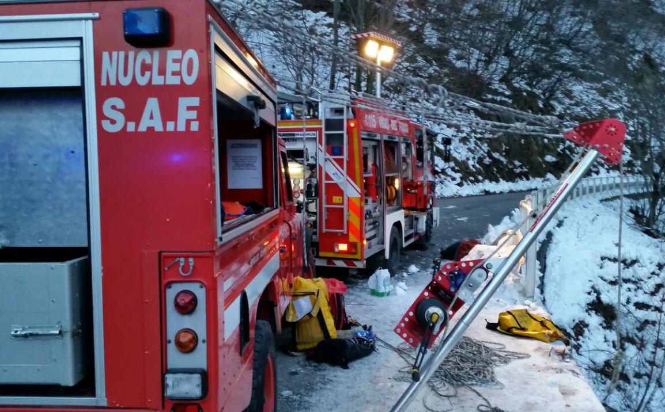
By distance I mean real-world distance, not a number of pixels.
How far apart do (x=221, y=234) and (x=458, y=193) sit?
25156 mm

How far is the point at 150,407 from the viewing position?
7.80ft

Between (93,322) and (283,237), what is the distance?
8.39ft

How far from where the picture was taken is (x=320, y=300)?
548 centimetres

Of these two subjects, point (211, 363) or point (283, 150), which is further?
point (283, 150)

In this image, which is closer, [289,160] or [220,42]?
[220,42]

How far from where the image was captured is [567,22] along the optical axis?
34.0m

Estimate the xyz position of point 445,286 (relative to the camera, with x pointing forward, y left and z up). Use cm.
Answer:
(380, -81, -58)

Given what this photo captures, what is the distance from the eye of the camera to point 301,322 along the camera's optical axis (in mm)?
5578

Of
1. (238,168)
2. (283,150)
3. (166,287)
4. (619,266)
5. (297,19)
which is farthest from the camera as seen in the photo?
(297,19)

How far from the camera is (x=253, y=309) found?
3.32 meters

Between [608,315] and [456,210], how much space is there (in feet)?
35.5

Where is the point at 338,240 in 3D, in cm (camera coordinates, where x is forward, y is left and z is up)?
(834, -10, -55)

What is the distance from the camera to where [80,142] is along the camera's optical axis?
8.27 ft

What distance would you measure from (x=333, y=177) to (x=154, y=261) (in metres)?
6.00

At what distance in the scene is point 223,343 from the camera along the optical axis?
2527mm

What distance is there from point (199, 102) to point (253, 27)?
964 cm

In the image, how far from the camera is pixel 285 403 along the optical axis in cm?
468

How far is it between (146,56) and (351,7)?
71.5 ft

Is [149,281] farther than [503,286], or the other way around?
[503,286]

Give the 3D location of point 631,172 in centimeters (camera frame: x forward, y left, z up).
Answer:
(2817, -1594, 180)

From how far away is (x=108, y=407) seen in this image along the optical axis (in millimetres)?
2393

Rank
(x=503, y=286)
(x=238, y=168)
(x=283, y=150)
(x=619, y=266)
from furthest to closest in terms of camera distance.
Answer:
(x=503, y=286)
(x=283, y=150)
(x=238, y=168)
(x=619, y=266)
